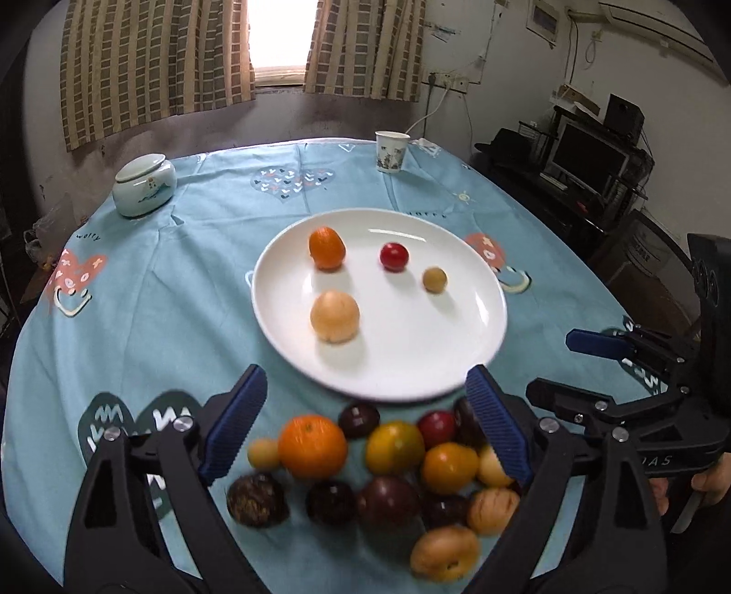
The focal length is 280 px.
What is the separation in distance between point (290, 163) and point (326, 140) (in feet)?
0.602

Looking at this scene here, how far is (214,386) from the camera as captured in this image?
0.202 meters

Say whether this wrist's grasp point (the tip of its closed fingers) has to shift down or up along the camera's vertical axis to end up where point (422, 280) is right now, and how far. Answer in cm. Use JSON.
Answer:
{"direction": "up", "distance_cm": 4.5}

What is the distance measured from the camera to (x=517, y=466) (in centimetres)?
6.3

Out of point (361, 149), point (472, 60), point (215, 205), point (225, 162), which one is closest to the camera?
point (215, 205)

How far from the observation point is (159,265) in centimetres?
29.2

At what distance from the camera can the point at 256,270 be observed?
0.843ft

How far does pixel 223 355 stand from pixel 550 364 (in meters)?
0.333

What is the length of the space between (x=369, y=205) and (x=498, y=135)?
1.102m

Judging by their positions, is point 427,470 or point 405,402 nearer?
point 427,470

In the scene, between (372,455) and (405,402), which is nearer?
(372,455)

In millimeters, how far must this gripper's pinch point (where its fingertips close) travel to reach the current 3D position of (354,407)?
73

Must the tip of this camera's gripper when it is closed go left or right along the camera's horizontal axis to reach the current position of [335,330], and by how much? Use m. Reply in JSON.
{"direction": "left", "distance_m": 0.025}

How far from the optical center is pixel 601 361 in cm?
25.0

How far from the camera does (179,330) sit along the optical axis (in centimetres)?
23.5

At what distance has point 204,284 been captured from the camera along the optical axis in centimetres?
28.1

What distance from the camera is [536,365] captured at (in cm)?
25.1

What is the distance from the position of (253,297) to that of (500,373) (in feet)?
0.796

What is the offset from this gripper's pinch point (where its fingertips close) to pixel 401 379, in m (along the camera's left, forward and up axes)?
(-0.031, 0.094, -0.040)

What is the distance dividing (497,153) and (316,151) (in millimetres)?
967

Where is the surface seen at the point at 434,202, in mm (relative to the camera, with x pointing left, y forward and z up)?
(-123, 473, 157)

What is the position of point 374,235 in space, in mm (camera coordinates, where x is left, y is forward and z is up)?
(-12, 357, 71)

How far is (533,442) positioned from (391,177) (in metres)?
0.542

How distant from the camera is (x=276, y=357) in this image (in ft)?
0.760

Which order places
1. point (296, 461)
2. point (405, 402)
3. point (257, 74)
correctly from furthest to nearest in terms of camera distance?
point (257, 74)
point (405, 402)
point (296, 461)

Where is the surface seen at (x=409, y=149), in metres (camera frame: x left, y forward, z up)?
(-0.115, 0.665, 0.369)

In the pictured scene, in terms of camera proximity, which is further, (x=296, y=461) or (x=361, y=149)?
(x=361, y=149)
